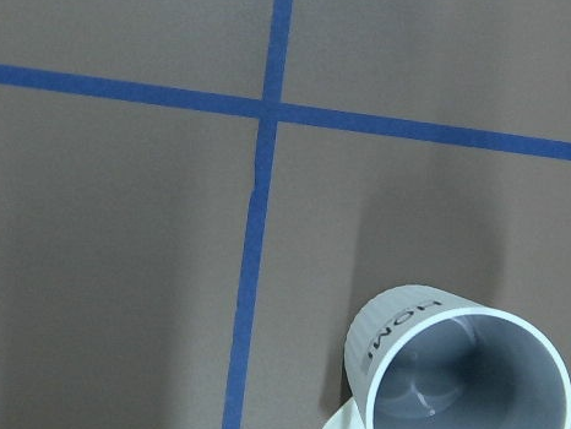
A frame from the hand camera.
### The spot at pixel (487, 82) is less than 70 cm from camera, true?
Yep

### The spot at pixel (352, 406) is less than 21 cm from camera, true?
Nope

### The spot at pixel (23, 347) is less than 20 cm from camera, true?
Nope

### The spot at pixel (219, 113) is less than 20 cm from camera, true?
Nope

### The spot at pixel (45, 54) is less than 45 cm from camera, true?
Yep

### The spot at pixel (75, 255) is less than 10 cm from camera, true?
Nope

